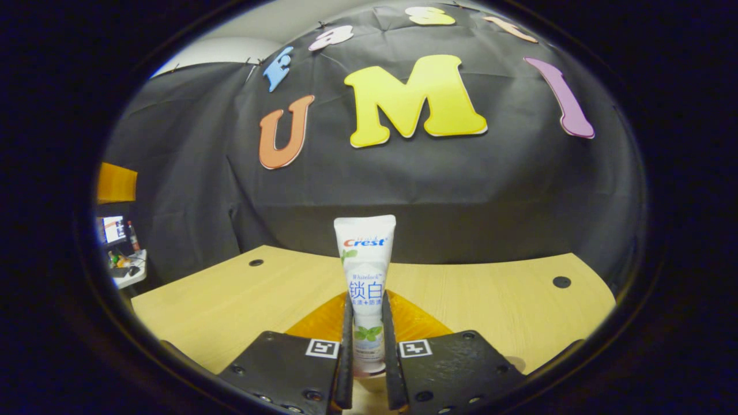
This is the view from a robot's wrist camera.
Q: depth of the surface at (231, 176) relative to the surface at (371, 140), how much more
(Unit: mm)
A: 233
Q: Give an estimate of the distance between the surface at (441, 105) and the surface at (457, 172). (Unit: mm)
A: 192
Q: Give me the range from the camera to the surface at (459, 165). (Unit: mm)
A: 363
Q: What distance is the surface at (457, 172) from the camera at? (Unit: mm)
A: 367
